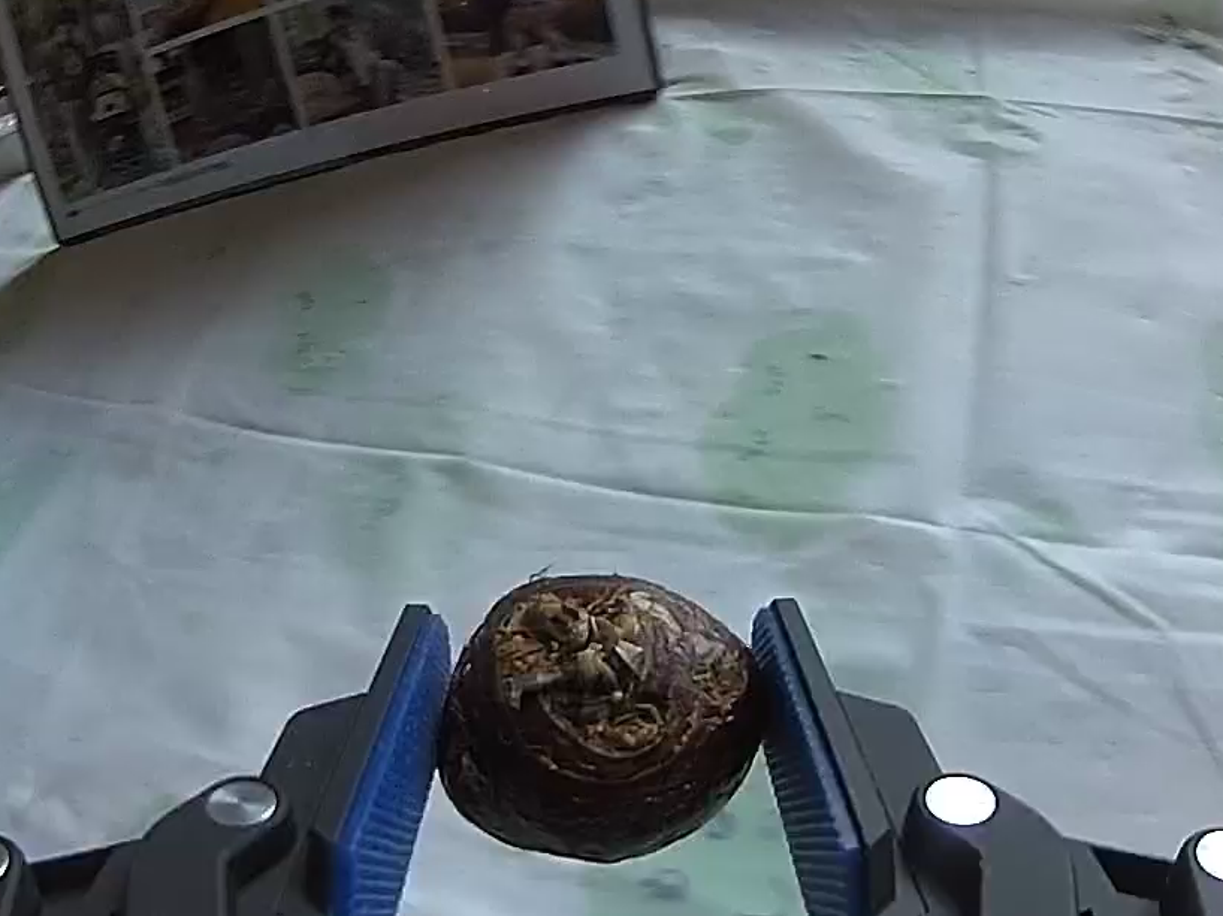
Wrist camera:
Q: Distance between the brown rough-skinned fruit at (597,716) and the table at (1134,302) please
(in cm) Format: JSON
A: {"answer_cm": 19.6}
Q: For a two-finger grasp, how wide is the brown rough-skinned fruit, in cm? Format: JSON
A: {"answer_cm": 3.9}
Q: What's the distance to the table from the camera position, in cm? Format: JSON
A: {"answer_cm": 21.9}
